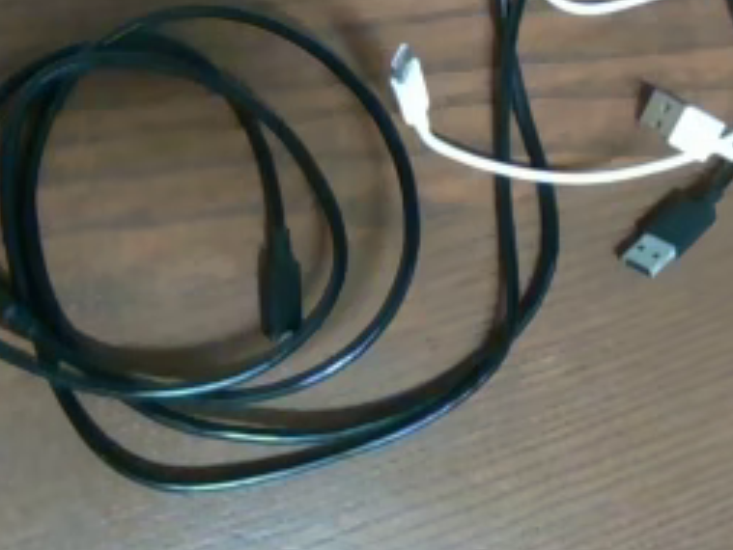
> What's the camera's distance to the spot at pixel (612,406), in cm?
Around 29.6 cm.
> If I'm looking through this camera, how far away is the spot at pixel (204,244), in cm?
Around 27.9 cm.
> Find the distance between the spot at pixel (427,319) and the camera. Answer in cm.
Around 28.8 cm.
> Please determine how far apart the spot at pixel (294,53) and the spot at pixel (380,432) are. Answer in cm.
Around 11.7 cm.
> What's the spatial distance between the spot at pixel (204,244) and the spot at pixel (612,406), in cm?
Around 13.6 cm.
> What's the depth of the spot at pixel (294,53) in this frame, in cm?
Around 29.4 cm.
